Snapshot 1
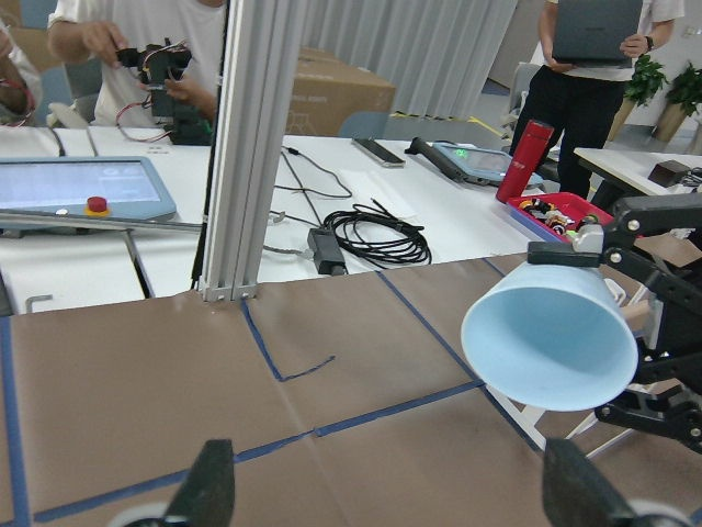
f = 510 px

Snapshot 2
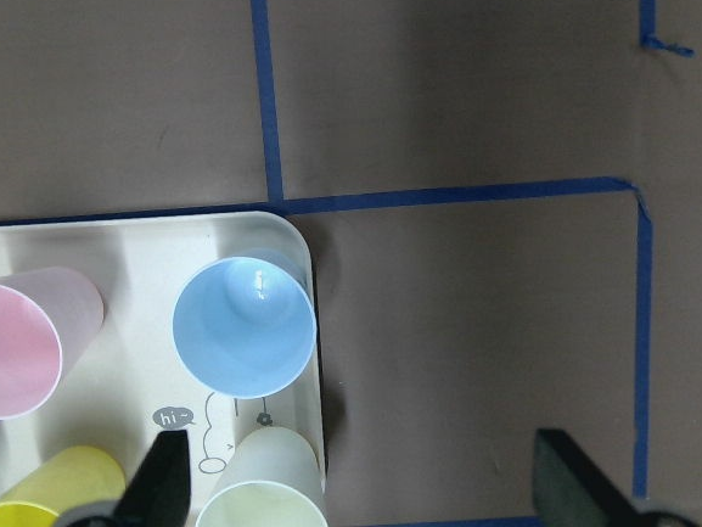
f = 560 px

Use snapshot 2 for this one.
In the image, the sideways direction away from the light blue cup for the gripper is right.
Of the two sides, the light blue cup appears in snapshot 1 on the right.
